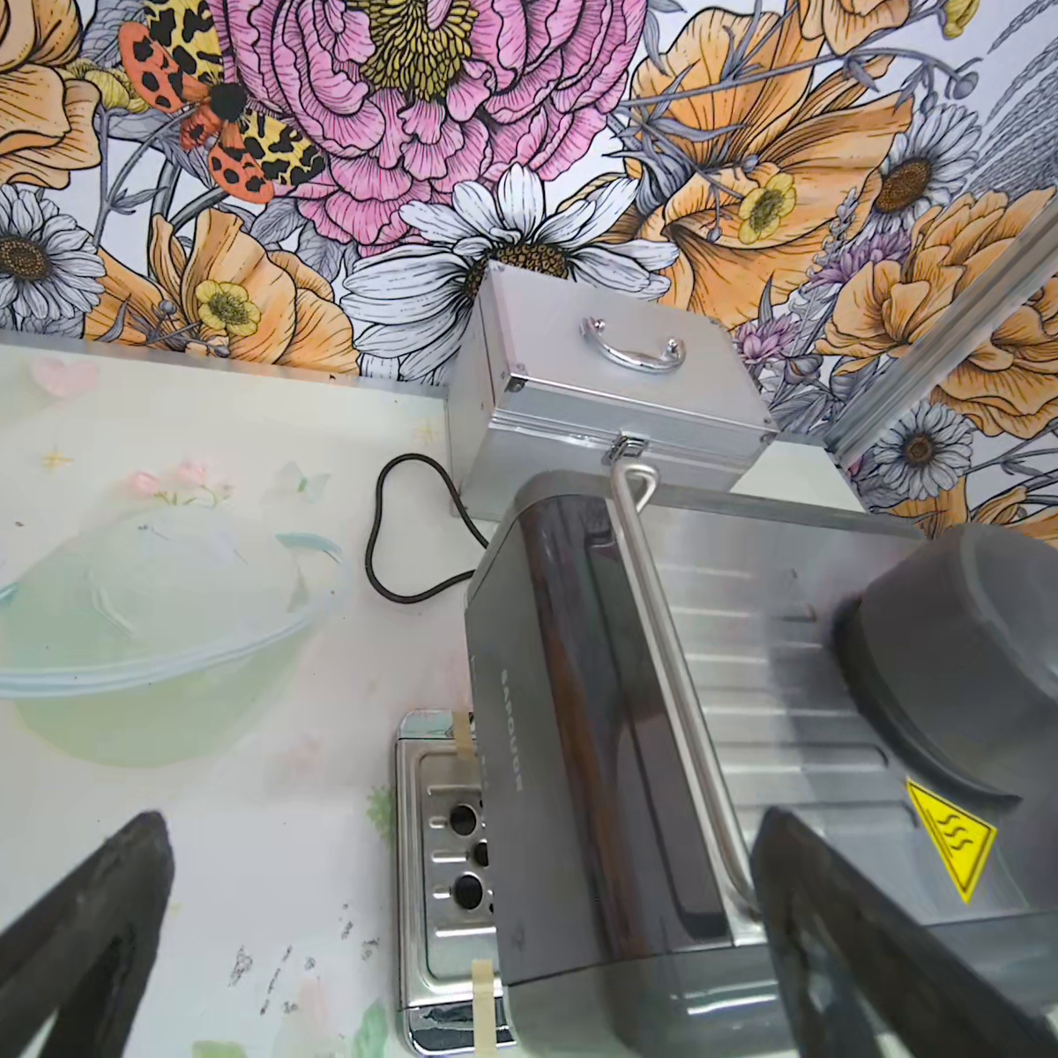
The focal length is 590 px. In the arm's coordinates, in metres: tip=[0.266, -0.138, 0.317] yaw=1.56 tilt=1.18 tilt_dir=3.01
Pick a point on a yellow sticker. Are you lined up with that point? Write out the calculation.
Yellow sticker: at (960, 835)
Where the gripper would land if it went straight down: (314, 983)
Offset right in the picture ≈ 0.174 m
Offset up in the picture ≈ 0.023 m
Picture right, in the arm's axes = (cos(yaw), sin(yaw)) = (cos(1.56), sin(1.56)) = (0.011, 1.000)
Picture up, in the arm's axes = (-sin(yaw), cos(yaw)) = (-1.000, 0.011)
Move = offset right * picture right + offset up * picture up = 0.174 * (0.011, 1.000) + 0.023 * (-1.000, 0.011) = (-0.021, 0.174) m
Goal = tip + move = (0.266, -0.138) + (-0.021, 0.174) = (0.245, 0.036) m
Distance to move = sqrt((-0.021)^2 + 0.174^2) = 0.175 m
Lined up (within 0.02 m)? 0.175 >= 0.02, so no
